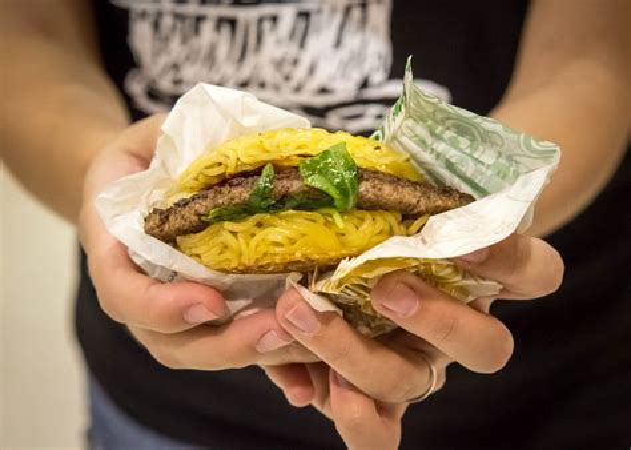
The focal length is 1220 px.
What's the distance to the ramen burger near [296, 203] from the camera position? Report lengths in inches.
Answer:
Roughly 18.2 in.
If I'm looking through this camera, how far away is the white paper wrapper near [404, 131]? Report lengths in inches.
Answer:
It's 19.0 in away.
